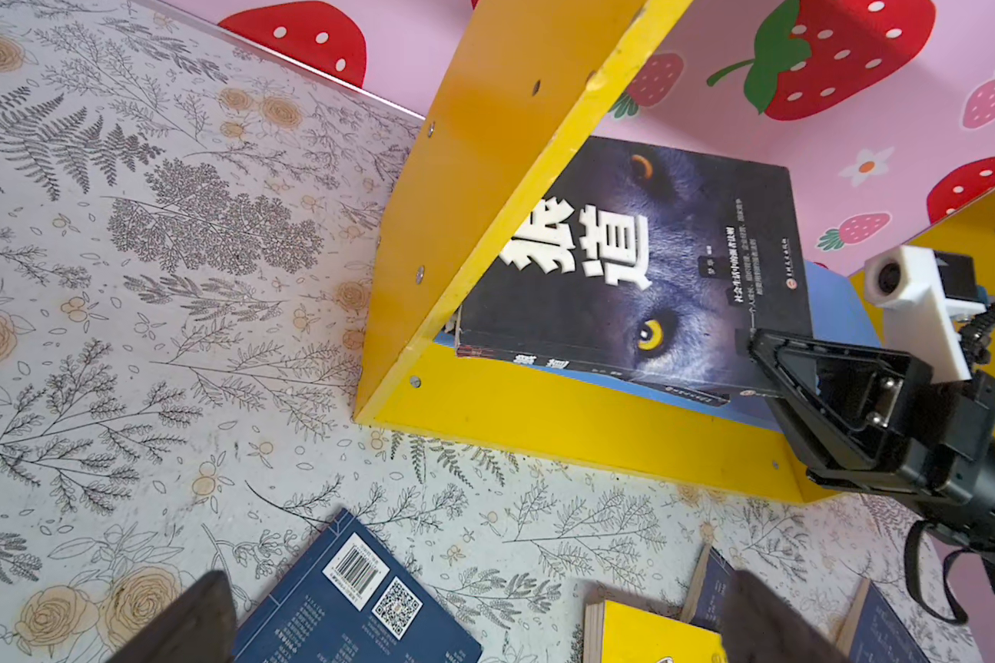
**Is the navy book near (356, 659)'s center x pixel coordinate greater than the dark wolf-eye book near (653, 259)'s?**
No.

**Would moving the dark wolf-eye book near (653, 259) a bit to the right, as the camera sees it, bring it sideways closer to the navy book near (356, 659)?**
No.

